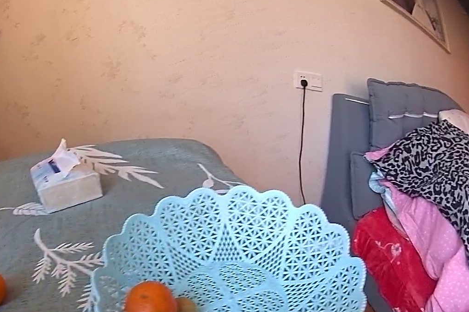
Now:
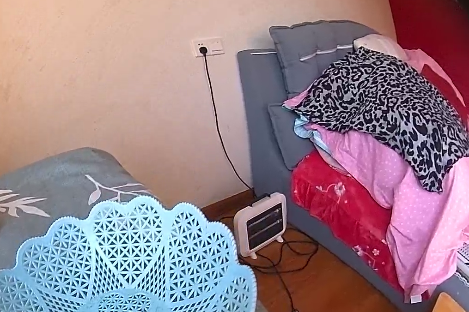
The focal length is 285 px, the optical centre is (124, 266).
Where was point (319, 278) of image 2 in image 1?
out of view
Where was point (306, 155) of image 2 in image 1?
[374, 209]
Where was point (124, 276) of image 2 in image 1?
[245, 252]
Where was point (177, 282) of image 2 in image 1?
[291, 266]
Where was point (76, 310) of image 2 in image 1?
[196, 269]
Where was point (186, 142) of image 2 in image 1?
[268, 165]
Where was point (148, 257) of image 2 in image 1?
[268, 241]
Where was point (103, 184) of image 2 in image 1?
[215, 176]
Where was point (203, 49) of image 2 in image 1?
[304, 82]
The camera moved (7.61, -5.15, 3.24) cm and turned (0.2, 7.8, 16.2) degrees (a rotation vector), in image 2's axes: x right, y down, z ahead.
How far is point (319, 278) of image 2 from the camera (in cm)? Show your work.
Match in image 1: out of view, so can't triangulate
Estimated depth: about 103.9 cm
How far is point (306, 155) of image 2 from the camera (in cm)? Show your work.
Match in image 1: (374, 209)
Lens distortion: too large to triangulate
Estimated depth: about 105.4 cm
